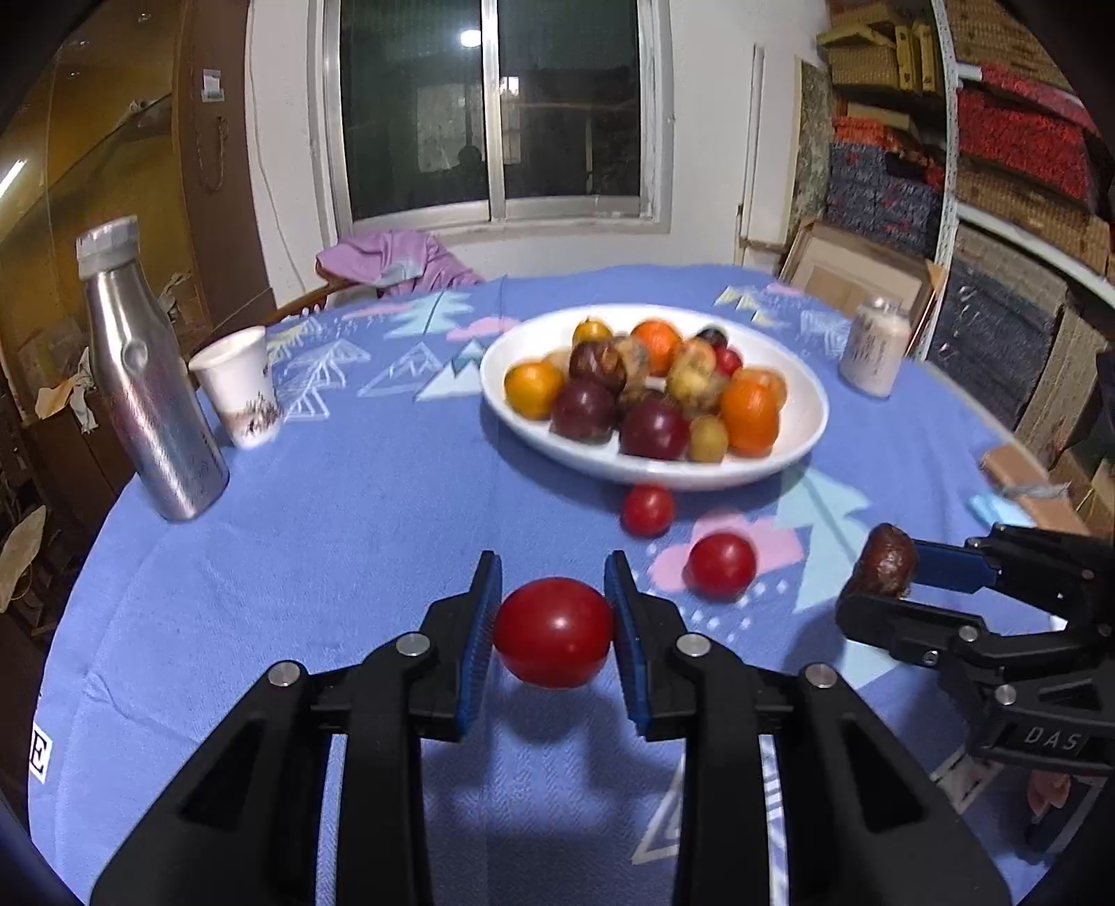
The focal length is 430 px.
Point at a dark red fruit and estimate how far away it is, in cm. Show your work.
Position in the image: (648, 507)
Edges: (623, 507), (674, 516)
Span in the image = √((674 − 623)² + (516 − 507)²) = 52 px
Actual span ≈ 2.7 cm
Depth = focal length × actual span ÷ span in the image = 430 × 2.7 ÷ 52 = 22.3 cm
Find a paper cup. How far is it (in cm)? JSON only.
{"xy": [234, 369], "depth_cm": 25.6}
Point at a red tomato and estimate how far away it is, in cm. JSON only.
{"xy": [551, 640], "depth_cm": 9.4}
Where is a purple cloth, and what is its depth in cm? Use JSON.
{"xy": [401, 262], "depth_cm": 97.0}
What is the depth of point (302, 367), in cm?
40.6
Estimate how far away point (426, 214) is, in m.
1.27
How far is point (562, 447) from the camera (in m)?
0.22
